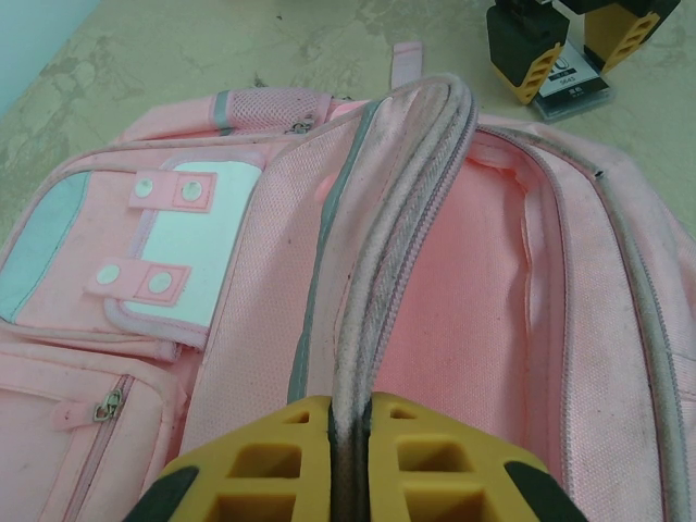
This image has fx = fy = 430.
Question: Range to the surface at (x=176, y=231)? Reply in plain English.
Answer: Depth: 24 cm.

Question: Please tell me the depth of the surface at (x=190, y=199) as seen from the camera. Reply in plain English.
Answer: About 25 cm.

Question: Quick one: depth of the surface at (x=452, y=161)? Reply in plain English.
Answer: Estimated at 11 cm.

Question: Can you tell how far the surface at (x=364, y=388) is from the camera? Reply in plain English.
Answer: 8 cm.

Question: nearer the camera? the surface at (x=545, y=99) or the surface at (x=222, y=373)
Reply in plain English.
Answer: Looks like the surface at (x=222, y=373).

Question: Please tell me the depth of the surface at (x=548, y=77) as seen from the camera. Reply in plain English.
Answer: 33 cm, roughly.

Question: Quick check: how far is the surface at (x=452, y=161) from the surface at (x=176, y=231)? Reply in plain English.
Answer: About 18 cm.

